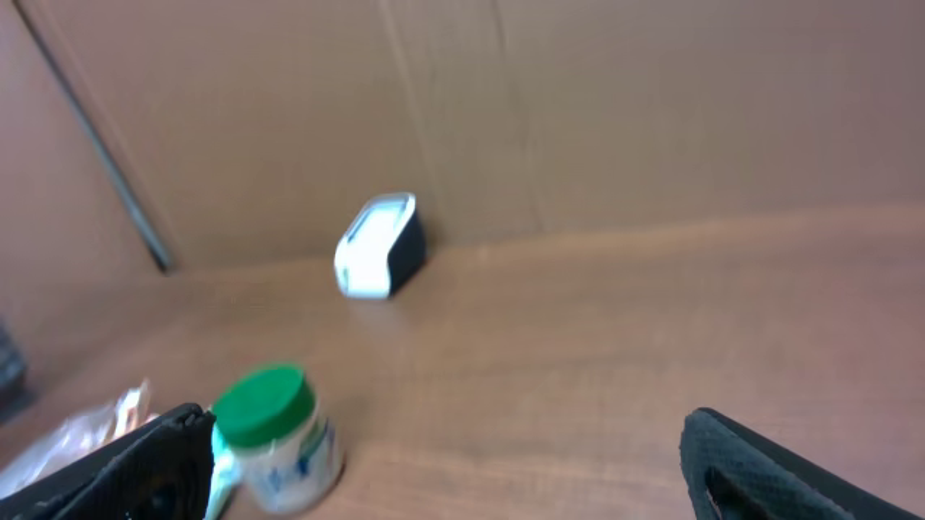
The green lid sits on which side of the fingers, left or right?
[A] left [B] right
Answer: [A]
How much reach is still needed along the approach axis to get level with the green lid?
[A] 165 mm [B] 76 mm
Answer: [A]
